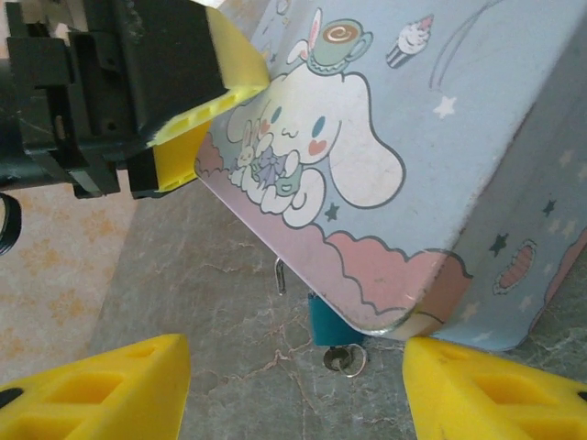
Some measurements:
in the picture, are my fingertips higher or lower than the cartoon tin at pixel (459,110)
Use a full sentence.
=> The fingertips are lower in the picture.
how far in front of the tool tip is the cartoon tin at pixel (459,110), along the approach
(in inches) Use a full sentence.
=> Looking down the gripper's axis, the fingertips are behind the cartoon tin at pixel (459,110) by 0.7 in.
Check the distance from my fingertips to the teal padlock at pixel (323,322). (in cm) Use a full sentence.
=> The teal padlock at pixel (323,322) sits 7.5 cm from the gripper's fingertips.
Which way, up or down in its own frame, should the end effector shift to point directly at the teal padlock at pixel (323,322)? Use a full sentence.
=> To aim directly at the teal padlock at pixel (323,322), the end effector must shift, in its own frame, down.
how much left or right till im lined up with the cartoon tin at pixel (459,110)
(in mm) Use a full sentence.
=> Relative to the jaws, the side-to-side position of the cartoon tin at pixel (459,110) is 38 mm right.
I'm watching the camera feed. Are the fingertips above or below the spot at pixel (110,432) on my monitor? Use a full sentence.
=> In the 2D image, the fingertips are above the spot at pixel (110,432).
